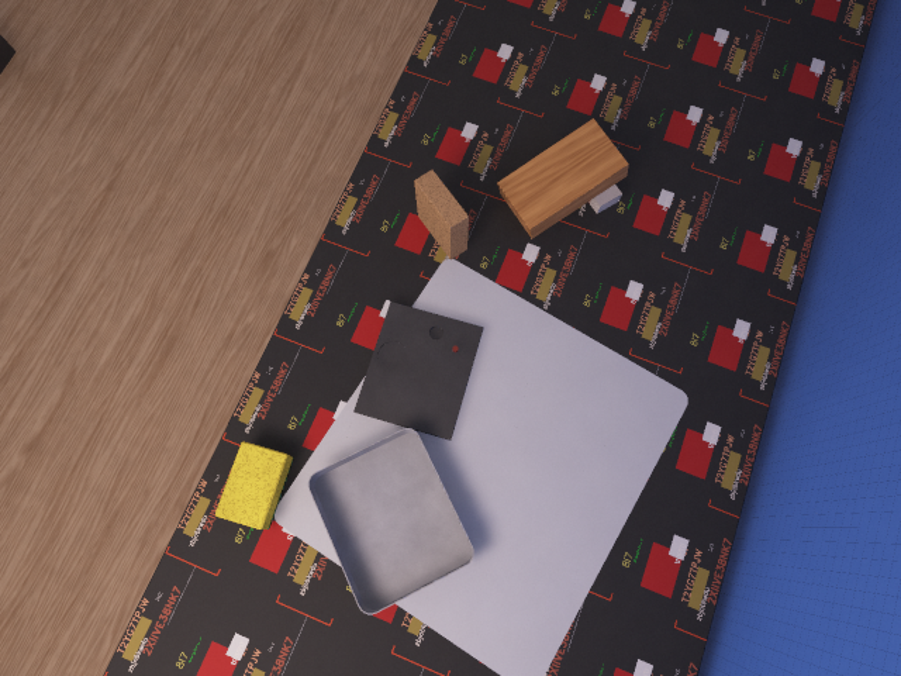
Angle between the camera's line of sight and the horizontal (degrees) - 74 degrees
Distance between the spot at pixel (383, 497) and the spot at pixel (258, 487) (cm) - 16.7 cm
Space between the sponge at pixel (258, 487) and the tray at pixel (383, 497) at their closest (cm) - 3.8 cm
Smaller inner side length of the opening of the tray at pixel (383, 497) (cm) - 15.9 cm
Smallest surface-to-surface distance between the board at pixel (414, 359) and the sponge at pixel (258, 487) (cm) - 10.4 cm
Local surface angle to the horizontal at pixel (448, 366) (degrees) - 0 degrees
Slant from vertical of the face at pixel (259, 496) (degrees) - 90 degrees
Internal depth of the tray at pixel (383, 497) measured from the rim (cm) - 3.9 cm
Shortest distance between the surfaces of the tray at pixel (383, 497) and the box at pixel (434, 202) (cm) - 26.9 cm
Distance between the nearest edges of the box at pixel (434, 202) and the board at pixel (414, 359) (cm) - 9.2 cm
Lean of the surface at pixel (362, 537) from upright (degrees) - 90 degrees
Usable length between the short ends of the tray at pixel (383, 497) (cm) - 19.2 cm
